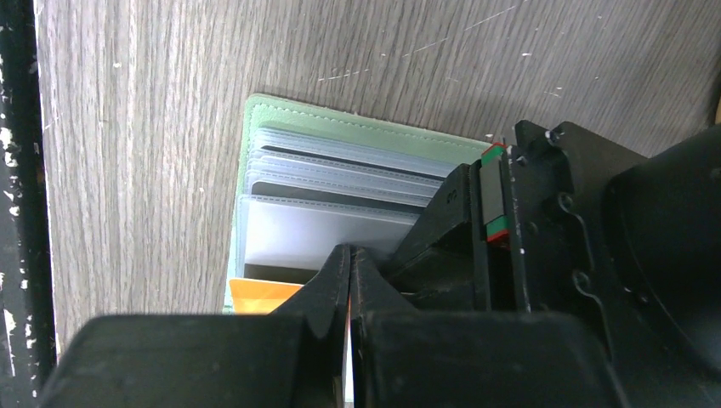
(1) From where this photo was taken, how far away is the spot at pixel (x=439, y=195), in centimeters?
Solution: 12.8cm.
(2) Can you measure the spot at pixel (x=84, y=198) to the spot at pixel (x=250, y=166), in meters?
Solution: 0.071m.
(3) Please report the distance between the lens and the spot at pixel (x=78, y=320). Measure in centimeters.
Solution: 17.0cm.
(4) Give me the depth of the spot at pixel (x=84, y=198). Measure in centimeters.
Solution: 14.7cm.
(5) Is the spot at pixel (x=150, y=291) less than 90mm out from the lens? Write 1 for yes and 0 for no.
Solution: 0
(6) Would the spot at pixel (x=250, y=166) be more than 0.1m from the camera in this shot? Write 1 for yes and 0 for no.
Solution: 1
